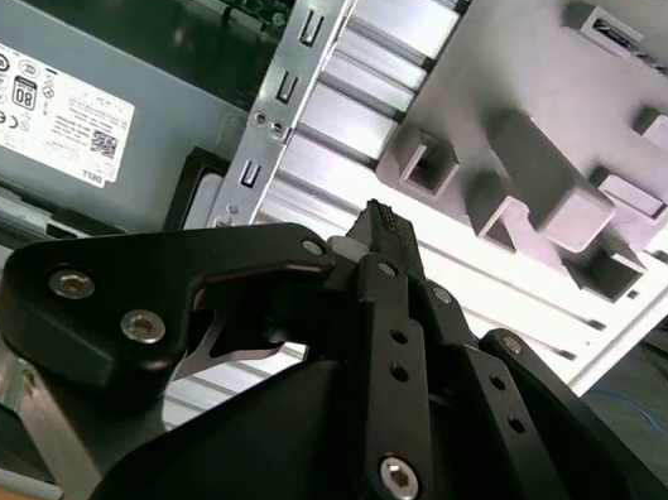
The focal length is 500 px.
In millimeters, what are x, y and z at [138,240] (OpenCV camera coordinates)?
(-36, -2, 93)

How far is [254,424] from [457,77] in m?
0.311

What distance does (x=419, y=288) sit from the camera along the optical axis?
128 millimetres

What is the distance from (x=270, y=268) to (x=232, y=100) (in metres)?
0.124

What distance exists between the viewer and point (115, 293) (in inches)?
3.14

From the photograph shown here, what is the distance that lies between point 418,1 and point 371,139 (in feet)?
0.307

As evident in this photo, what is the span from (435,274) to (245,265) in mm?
333

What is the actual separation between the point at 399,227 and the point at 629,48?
0.241 m

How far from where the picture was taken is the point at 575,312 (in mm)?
428

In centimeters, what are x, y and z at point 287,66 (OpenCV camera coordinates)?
(-1.6, -6.5, 18.0)

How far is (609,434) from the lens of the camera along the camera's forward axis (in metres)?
0.099

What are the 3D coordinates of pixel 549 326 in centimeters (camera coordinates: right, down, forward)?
(19.2, 6.8, 43.7)

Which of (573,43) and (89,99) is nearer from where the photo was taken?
(89,99)

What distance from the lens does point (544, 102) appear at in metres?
0.336

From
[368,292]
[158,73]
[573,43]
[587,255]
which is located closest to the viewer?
[368,292]

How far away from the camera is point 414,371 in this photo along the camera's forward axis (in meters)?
0.087

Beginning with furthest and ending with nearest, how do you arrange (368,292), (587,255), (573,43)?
(587,255)
(573,43)
(368,292)

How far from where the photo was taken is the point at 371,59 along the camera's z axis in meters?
0.338

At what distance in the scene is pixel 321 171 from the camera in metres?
0.379

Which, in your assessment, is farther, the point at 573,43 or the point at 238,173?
the point at 573,43

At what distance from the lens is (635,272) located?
35.8 cm

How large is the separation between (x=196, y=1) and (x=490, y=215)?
237 millimetres

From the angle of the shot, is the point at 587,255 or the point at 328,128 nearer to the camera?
the point at 328,128
